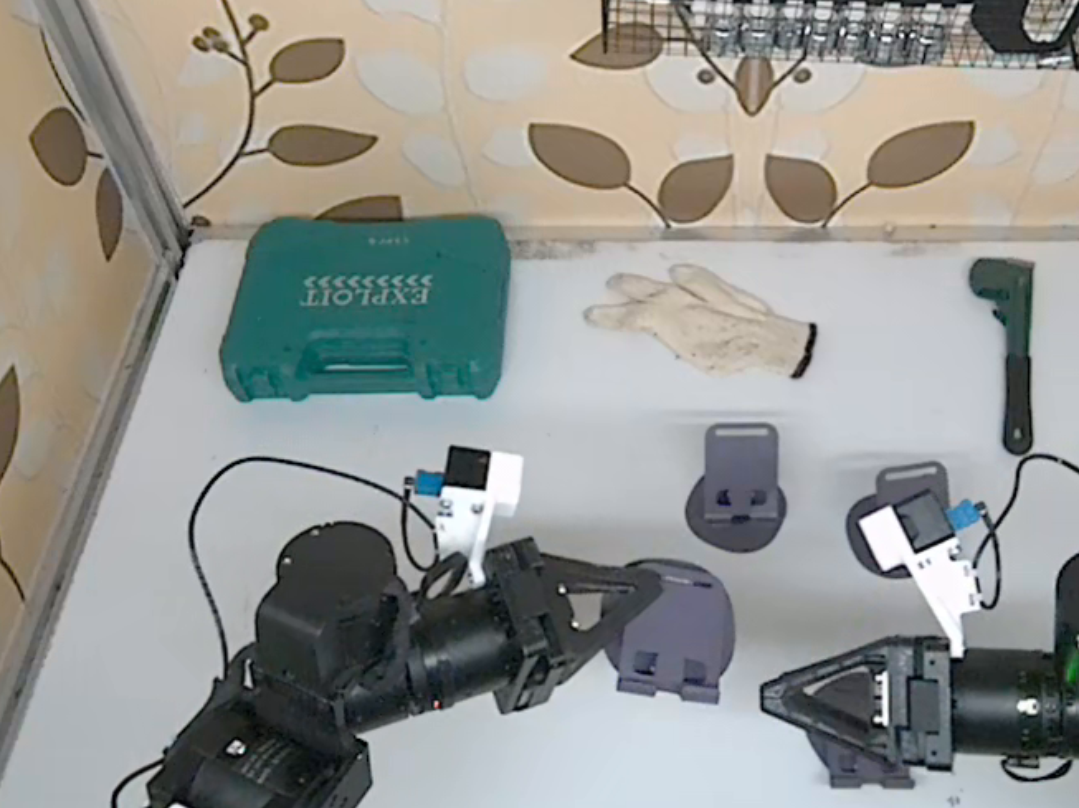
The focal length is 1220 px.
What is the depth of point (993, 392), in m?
1.112
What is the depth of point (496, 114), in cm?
115.9
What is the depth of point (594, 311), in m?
1.166
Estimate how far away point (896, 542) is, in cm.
67.6
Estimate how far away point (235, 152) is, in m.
1.191
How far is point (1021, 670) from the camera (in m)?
0.643
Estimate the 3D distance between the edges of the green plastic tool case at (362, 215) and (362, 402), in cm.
18.9
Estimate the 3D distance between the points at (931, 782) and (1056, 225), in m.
0.621
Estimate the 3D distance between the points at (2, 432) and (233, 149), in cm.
35.0
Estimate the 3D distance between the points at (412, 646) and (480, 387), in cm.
46.2
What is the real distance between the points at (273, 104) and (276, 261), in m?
0.147
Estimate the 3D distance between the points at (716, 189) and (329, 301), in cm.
39.6
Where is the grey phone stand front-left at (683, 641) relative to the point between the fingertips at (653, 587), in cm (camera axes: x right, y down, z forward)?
1.7, 2.8, -1.8
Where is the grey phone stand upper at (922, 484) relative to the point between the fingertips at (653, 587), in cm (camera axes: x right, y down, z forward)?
20.8, -3.5, 23.8
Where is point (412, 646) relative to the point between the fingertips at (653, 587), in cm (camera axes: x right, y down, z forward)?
-12.4, 1.5, -8.4
